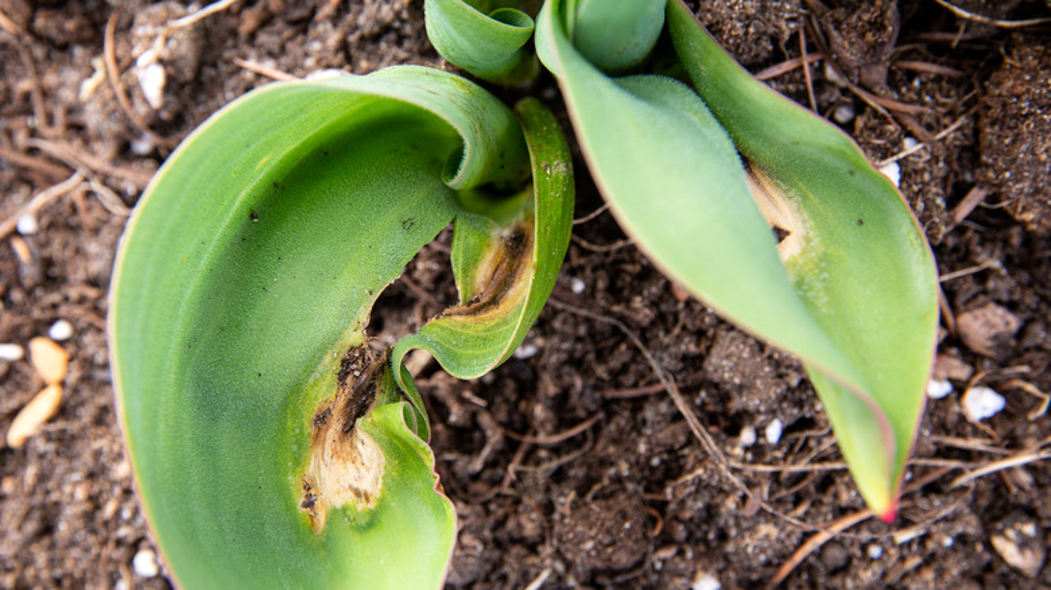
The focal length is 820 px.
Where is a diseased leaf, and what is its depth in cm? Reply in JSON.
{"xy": [504, 261], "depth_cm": 15.1}
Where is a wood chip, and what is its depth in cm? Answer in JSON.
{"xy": [988, 329], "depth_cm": 17.2}
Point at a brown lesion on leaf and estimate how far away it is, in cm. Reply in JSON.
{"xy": [345, 441], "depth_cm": 13.5}
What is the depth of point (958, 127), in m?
0.168
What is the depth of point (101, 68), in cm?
19.9
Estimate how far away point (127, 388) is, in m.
0.111
